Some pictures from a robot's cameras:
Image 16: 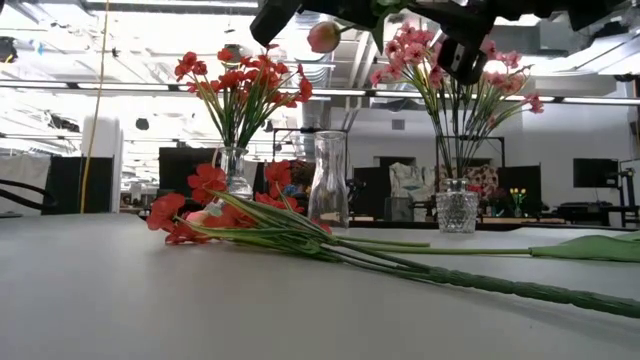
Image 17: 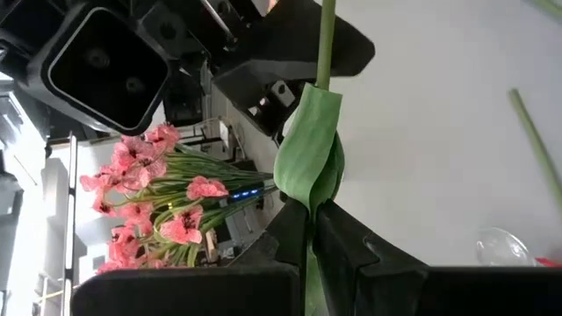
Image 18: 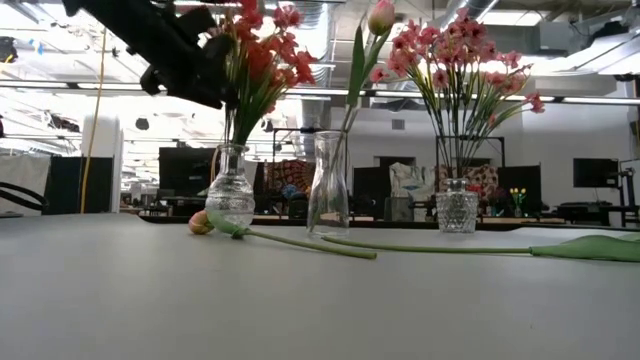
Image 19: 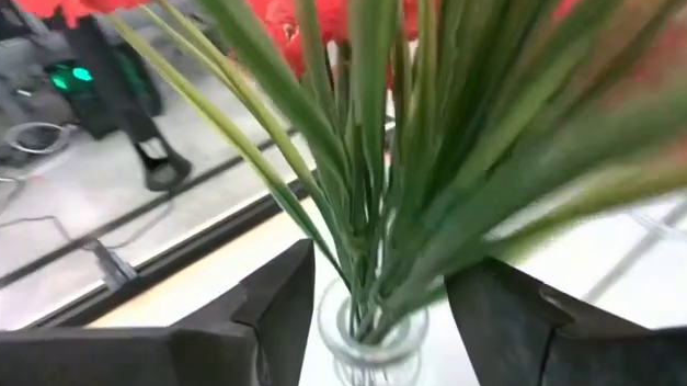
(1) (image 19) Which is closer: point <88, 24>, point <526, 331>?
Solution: point <526, 331>
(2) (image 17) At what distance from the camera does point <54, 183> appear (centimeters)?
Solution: 381.8
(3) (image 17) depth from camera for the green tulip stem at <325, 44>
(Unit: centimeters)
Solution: 9.7
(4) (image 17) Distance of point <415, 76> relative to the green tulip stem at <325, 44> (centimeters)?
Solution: 26.7
